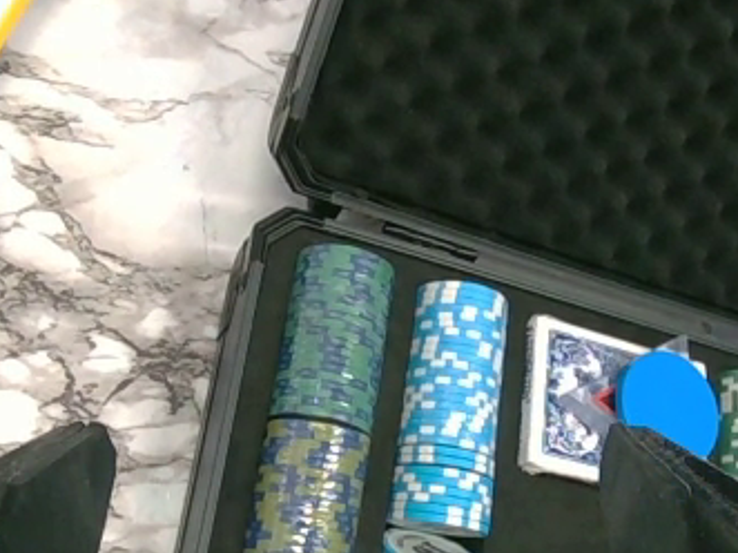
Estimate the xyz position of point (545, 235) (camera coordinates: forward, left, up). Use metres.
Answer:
(0.394, -0.079, 0.018)

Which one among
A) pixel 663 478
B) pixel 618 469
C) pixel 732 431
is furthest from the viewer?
pixel 732 431

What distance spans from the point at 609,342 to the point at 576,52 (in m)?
0.12

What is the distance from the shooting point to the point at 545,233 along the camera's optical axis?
0.39m

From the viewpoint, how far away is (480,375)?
0.33 m

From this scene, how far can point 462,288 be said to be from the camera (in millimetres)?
348

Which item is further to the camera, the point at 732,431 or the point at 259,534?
the point at 732,431

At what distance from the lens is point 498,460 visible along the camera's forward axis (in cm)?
34.3

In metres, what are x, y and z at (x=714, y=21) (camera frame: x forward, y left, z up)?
(0.386, -0.152, 0.112)

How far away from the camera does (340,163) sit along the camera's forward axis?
36.5 centimetres

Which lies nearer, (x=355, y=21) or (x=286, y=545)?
(x=286, y=545)

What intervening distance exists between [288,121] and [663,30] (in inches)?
6.71

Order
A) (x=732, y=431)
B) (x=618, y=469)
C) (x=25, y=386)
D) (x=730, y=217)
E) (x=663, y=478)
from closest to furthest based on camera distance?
(x=663, y=478)
(x=618, y=469)
(x=25, y=386)
(x=732, y=431)
(x=730, y=217)

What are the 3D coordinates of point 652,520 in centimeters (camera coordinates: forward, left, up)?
(11.9, -4.0, -3.4)

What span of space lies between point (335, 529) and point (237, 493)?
3.7 cm

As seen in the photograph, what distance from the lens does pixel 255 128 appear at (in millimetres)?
414

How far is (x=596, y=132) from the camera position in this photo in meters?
0.39

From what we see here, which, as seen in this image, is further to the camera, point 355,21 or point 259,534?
point 355,21

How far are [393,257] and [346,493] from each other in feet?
0.34

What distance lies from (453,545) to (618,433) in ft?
0.64

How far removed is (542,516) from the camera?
13.45 inches

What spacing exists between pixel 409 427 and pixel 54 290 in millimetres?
153

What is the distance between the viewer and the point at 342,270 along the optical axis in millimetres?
331
